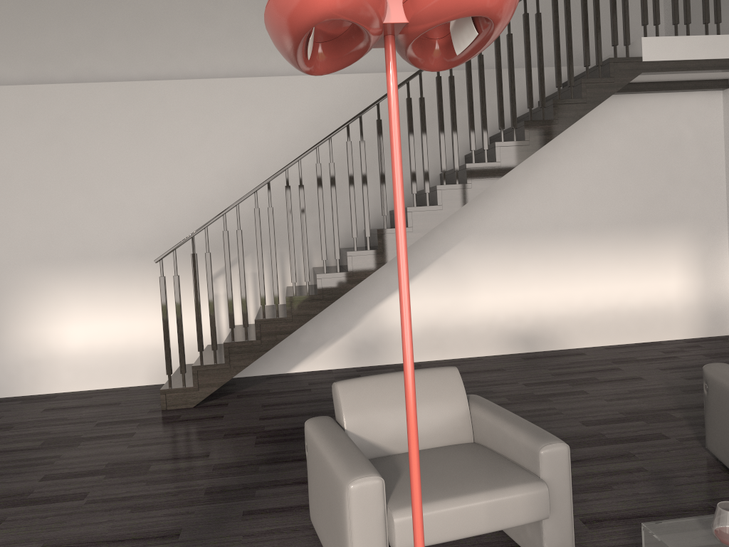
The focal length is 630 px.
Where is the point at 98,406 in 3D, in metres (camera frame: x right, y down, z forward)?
(-2.36, 1.39, 5.59)

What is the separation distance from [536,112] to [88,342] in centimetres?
489

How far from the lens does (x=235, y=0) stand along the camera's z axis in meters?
7.24

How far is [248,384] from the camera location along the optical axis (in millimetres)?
6039

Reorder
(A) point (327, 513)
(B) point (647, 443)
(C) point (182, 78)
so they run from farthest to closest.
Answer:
(C) point (182, 78), (B) point (647, 443), (A) point (327, 513)

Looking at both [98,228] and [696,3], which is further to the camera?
[696,3]

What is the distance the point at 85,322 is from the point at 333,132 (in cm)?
311

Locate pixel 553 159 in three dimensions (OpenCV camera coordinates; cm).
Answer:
(200, -94, 669)

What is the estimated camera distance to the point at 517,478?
250 centimetres

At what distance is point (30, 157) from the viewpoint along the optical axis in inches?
240

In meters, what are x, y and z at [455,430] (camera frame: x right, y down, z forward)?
(0.44, 0.87, 3.04)

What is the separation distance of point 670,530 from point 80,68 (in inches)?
281

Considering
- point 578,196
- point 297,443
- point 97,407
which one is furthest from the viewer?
point 578,196

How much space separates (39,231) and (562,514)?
5.48 m

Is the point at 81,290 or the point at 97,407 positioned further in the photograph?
the point at 81,290

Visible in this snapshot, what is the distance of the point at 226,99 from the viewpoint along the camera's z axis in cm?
628

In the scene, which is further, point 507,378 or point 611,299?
point 611,299

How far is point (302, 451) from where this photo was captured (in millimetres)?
4128

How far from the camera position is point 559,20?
302 inches

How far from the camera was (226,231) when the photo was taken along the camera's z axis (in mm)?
5351

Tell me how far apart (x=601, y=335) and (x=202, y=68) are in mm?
5353

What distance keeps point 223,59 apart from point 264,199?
199cm

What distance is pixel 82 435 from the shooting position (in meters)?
4.77
